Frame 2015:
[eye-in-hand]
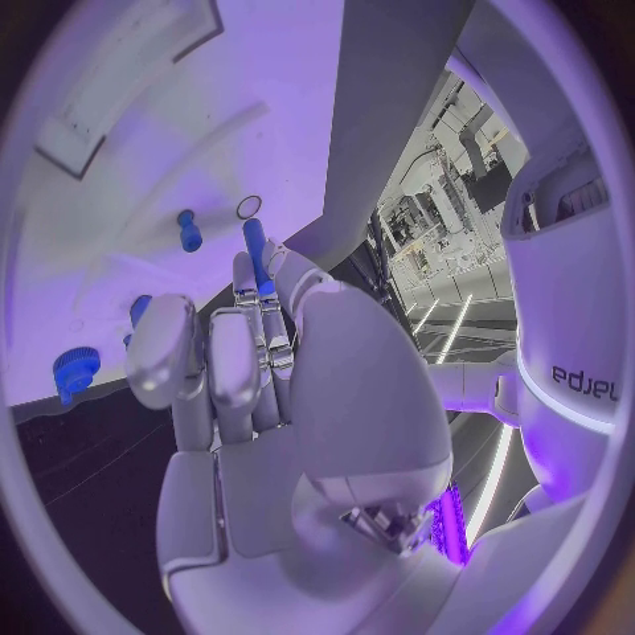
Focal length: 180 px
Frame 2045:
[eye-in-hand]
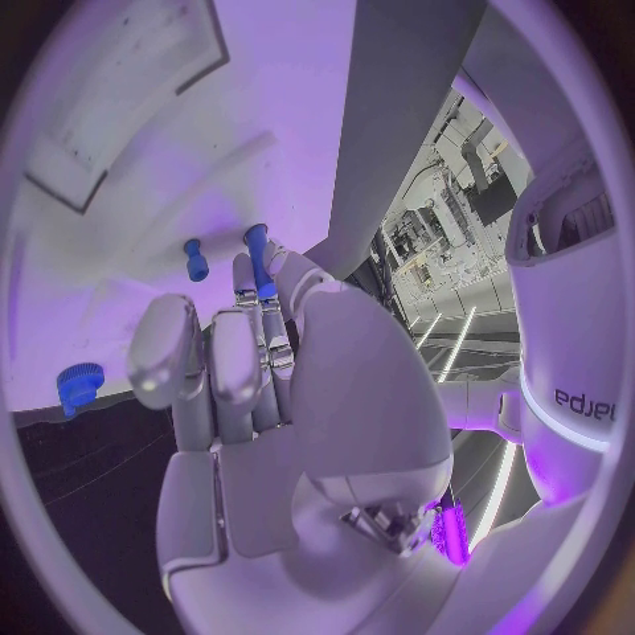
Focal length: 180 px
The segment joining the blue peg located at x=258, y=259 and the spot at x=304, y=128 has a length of 7.9cm.
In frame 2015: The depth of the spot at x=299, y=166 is 13.1cm.
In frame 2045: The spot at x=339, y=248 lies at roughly 31.9cm from the camera.
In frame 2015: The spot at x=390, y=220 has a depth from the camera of 281.4cm.
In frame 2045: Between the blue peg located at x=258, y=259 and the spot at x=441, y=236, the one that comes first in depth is the blue peg located at x=258, y=259.
